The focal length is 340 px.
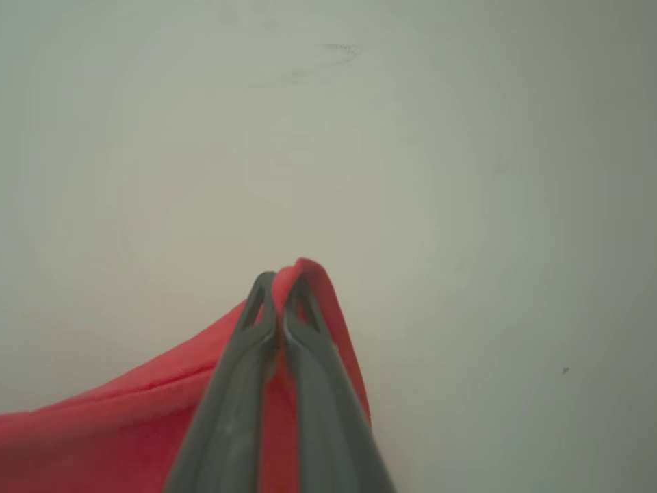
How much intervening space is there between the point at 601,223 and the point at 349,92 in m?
0.235

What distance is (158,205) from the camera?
0.291 m

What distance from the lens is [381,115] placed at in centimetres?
30.1

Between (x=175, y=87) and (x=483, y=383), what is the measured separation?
386 millimetres

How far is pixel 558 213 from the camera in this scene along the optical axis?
288 mm

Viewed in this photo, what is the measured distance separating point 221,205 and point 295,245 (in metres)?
0.075

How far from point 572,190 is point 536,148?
0.146ft

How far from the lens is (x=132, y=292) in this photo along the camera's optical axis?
0.294 meters

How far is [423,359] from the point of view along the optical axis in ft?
0.975

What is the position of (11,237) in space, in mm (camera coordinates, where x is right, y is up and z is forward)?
(-311, 10, 293)

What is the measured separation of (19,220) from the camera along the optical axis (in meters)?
0.292

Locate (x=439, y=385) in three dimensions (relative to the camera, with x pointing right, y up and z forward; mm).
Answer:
(98, -124, 299)

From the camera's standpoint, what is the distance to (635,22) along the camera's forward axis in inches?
11.80

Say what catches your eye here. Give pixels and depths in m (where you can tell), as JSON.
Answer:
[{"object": "pale wall", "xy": [333, 137], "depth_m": 0.294}, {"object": "garment", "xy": [128, 418]}]

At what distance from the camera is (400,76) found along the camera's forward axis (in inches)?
12.32
